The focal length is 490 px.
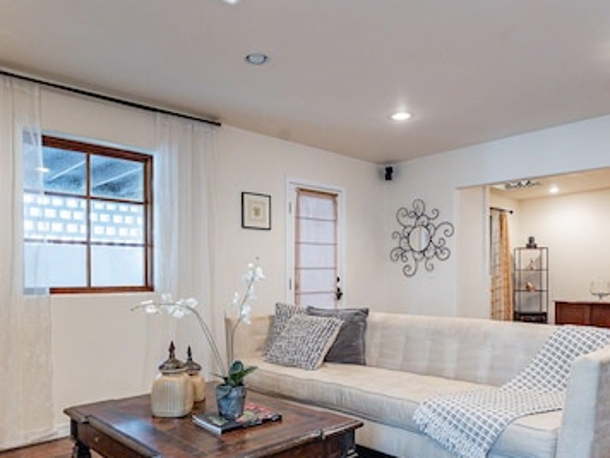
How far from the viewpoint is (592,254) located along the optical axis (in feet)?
22.2

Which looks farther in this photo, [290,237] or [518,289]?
[518,289]

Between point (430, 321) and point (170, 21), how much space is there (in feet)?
7.81

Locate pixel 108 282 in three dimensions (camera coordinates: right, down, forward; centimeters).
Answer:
(-145, 40, 367)

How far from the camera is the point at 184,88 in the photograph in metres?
3.58

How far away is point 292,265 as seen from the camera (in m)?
4.85

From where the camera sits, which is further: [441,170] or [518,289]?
[518,289]

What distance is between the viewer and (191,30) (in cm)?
274

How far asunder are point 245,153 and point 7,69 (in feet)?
6.25

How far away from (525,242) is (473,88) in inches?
185

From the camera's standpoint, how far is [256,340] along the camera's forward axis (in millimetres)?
3755

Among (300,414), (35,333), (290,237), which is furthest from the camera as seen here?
(290,237)

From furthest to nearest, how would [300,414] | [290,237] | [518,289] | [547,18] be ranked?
[518,289], [290,237], [547,18], [300,414]

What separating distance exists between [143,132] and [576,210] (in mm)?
5997

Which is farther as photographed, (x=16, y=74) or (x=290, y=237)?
(x=290, y=237)

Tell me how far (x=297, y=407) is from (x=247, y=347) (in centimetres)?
146

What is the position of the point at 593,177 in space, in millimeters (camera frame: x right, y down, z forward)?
(3416, -591, 5822)

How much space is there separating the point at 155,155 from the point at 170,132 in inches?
8.3

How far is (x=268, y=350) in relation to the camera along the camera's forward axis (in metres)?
3.62

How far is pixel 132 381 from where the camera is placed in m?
3.61

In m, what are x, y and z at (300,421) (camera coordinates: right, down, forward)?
(-0.02, 0.83, 2.06)

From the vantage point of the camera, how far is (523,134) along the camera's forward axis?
4.63m

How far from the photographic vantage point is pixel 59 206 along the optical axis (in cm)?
349
